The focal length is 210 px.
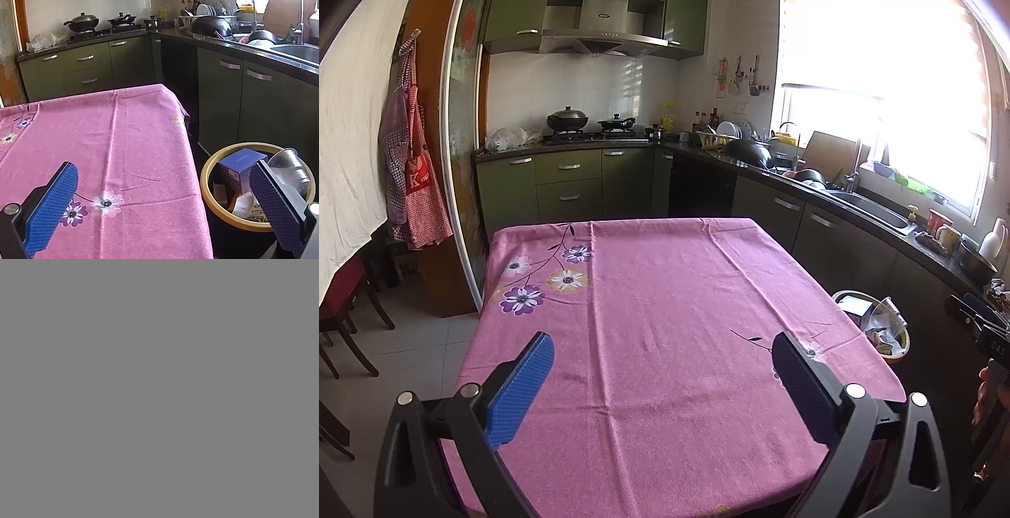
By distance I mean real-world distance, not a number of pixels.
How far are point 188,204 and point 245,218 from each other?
0.398 ft

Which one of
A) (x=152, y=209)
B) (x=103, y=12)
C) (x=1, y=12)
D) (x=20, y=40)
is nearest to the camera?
(x=152, y=209)

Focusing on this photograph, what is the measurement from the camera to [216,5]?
1.530 meters

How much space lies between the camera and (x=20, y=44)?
161.6cm

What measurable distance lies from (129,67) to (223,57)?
3.823 feet

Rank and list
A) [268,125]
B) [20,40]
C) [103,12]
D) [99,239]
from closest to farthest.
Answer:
[99,239], [268,125], [20,40], [103,12]

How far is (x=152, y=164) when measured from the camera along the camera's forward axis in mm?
366

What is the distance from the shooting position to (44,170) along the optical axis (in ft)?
1.192

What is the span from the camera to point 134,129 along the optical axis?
0.473 meters

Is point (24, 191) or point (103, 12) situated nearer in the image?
point (24, 191)

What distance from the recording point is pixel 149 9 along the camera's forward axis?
2.121 meters

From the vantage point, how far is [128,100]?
601mm

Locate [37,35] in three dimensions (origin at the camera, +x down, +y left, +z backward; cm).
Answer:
(-91.6, 123.6, -171.8)

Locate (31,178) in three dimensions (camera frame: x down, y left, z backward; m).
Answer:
(0.100, 0.243, -0.345)

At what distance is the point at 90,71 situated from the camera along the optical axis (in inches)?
70.17

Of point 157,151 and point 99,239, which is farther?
point 157,151

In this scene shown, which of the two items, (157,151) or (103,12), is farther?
(103,12)

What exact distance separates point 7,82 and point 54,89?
496mm

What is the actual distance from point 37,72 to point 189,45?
1.345 metres

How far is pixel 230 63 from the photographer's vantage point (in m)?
0.839

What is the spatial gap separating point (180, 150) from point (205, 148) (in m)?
1.019

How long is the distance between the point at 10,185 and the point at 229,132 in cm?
95.3

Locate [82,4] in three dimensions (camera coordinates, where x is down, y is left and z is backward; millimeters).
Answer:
(-1321, 842, -1864)
